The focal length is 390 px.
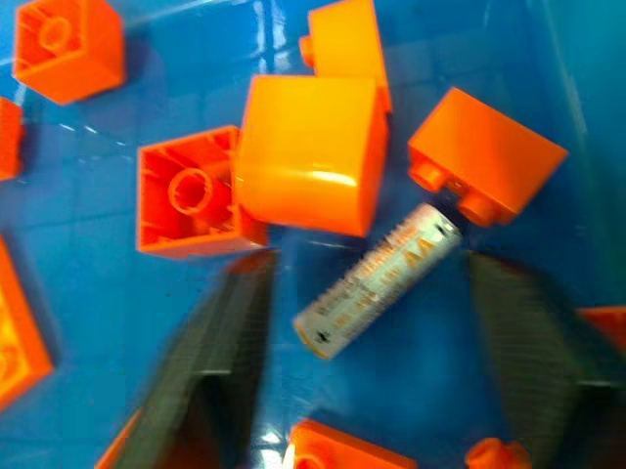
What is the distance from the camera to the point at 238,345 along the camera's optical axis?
6.6 centimetres

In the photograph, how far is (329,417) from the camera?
0.106 meters

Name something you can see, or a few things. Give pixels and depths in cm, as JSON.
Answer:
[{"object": "larger orange block", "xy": [308, 152], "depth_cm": 9.1}, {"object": "orange brick", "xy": [485, 156], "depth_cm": 9.3}, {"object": "battery", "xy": [377, 281], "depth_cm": 9.9}]

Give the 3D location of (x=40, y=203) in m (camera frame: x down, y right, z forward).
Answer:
(-0.012, -0.105, 0.150)

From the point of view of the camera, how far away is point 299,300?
0.114 meters

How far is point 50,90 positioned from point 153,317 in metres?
0.098

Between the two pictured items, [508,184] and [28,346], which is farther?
[28,346]

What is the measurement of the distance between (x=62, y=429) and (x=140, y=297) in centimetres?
5.1

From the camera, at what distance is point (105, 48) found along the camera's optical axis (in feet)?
0.464

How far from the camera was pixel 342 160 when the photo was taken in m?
0.089

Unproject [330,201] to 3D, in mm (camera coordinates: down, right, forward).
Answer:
(-8, 5, 93)

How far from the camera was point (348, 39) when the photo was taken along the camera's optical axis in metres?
0.111

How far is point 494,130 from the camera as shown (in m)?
0.093

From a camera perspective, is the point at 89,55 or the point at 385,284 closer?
the point at 385,284

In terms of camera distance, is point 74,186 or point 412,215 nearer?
point 412,215

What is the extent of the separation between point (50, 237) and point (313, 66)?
11.6 centimetres

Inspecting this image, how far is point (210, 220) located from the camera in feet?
0.365
